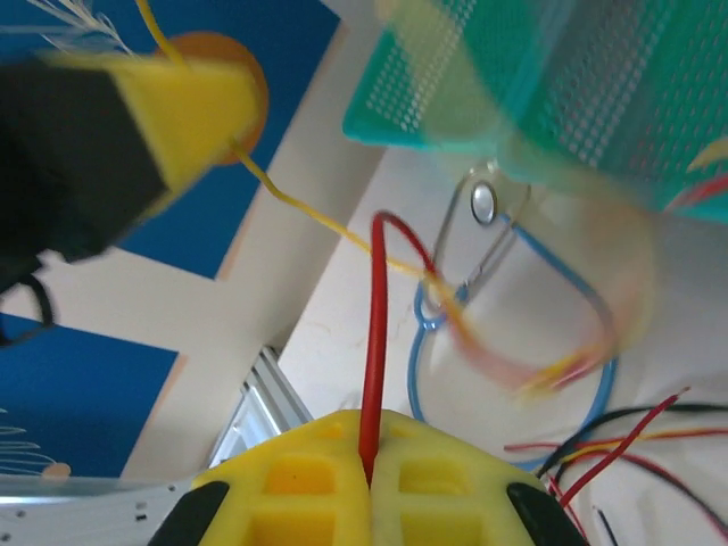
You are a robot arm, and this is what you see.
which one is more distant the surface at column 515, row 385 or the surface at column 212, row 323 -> The surface at column 212, row 323
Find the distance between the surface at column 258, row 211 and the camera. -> Approximately 25.9 inches
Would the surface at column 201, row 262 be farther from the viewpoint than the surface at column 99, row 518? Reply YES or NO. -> YES
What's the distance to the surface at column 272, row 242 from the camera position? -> Approximately 27.0 inches
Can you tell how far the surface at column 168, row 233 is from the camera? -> Approximately 23.9 inches
